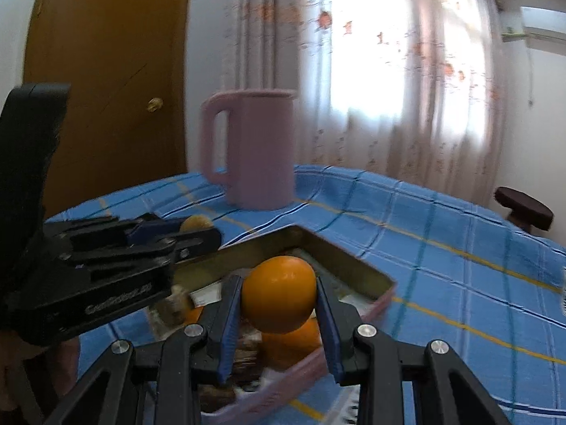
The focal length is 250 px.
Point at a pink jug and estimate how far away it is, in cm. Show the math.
Position in the image: (259, 177)
Edge pixels: (201, 149), (293, 150)
Span in the image = sqrt((293 - 201)**2 + (150 - 149)**2) = 92 px
True span ~ 16.0 cm
Distance from the camera = focal length * true span / span in the image = 250 * 16.0 / 92 = 43.5 cm
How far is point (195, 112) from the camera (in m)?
0.952
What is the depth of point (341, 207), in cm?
44.8
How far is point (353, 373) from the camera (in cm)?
6.3
